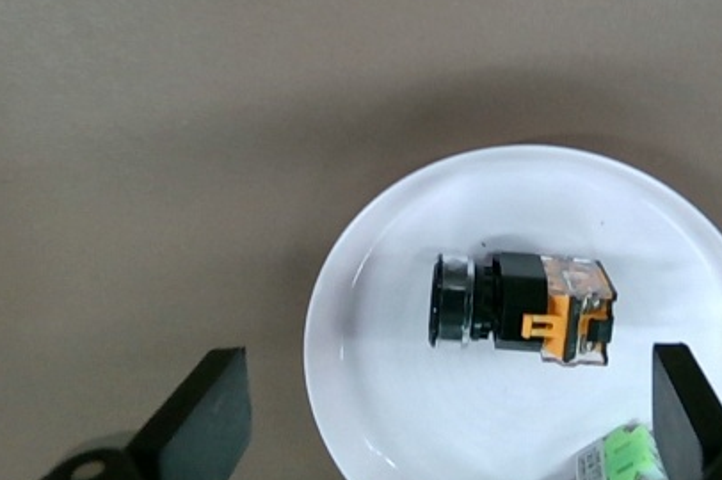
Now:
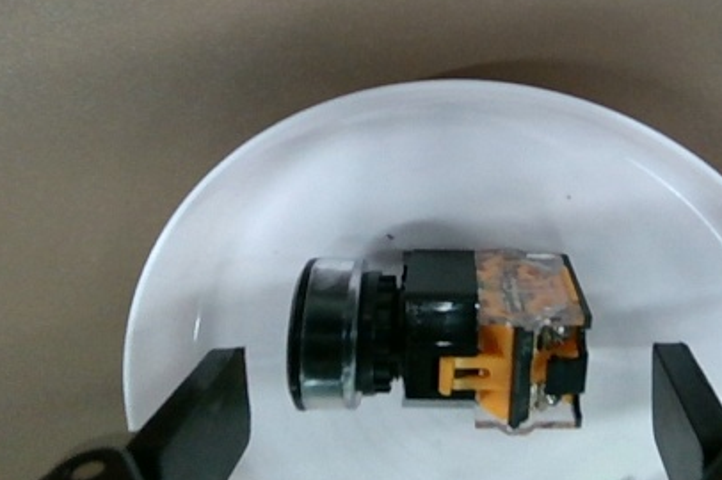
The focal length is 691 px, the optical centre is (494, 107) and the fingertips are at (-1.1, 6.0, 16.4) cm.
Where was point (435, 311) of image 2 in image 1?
[520, 287]
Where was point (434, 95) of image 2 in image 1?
[521, 154]
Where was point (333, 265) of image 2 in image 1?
[455, 258]
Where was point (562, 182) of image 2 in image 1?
[598, 212]
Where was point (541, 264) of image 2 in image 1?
[583, 265]
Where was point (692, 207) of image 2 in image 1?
[681, 231]
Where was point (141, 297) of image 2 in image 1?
[324, 272]
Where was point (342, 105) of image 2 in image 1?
[465, 157]
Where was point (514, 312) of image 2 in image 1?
[569, 289]
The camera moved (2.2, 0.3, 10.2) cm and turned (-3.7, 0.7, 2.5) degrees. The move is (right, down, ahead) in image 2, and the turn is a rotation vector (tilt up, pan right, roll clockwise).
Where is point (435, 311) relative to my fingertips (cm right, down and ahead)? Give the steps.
In image 1: (520, 287)
Lens distortion: small
With the camera's turn undone = (520, 287) rotated by (3.7, -0.7, -2.5) degrees = (518, 239)
Disparity in x = 518 − 435 = 83 px
Pixels from centre = 518 − 494 = 24 px
Depth = (focal length × move right − pixels from centre × move ahead) ÷ disparity = (691 × 2.2 − 24 × 10.2) ÷ 83 = (1520.2 − 244.8) ÷ 83 = 1275.4 ÷ 83 = 15.4 cm
Right of the camera = (x − centre x) × depth ÷ focal length = (435 − 494) × 15.4 ÷ 691 = -1.3 cm
Down from the camera = (y − centre y) × depth ÷ focal length = (311 − 107) × 15.4 ÷ 691 = 4.5 cm
Offset = (right, down, depth) − fingertips = (-1.3, 4.5, 15.4) − (-1.1, 6.0, 16.4) = (-0.2, -1.5, -1.0) cm
Is that point where the fingertips would close? maybe
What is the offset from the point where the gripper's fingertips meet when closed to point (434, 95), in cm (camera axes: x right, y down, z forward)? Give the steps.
In image 1: (521, 154)
Lens distortion: small
With the camera's turn undone = (521, 154) rotated by (3.7, -0.7, -2.5) degrees = (514, 108)
Disparity in x = 514 − 434 = 80 px
Pixels from centre = 514 − 494 = 20 px
Depth = (focal length × move right − pixels from centre × move ahead) ÷ disparity = (691 × 2.2 − 20 × 10.2) ÷ 80 = (1520.2 − 204) ÷ 80 = 1316.2 ÷ 80 = 16.5 cm
Right of the camera = (x − centre x) × depth ÷ focal length = (434 − 494) × 16.5 ÷ 691 = -1.4 cm
Down from the camera = (y − centre y) × depth ÷ focal length = (95 − 107) × 16.5 ÷ 691 = -0.3 cm
Offset = (right, down, depth) − fingertips = (-1.4, -0.3, 16.5) − (-1.1, 6.0, 16.4) = (-0.3, -6.3, 0.1) cm
Is that point where the fingertips would close? no
